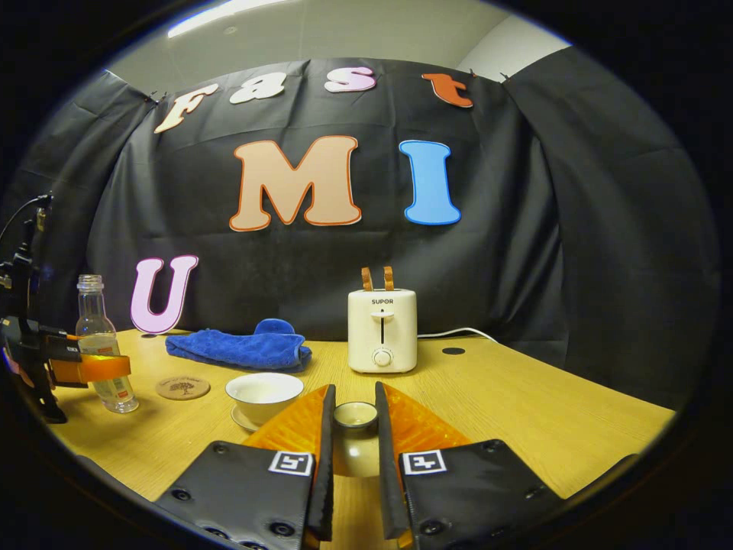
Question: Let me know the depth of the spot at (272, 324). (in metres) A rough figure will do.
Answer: 0.58

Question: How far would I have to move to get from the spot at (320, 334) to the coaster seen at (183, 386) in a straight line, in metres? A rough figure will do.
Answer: 0.46

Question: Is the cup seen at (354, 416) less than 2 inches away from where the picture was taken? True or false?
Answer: false

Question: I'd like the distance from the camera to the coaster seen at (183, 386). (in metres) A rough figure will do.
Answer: 0.27

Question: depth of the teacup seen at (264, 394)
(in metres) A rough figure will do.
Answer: 0.24

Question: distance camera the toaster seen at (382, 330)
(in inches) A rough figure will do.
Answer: 17

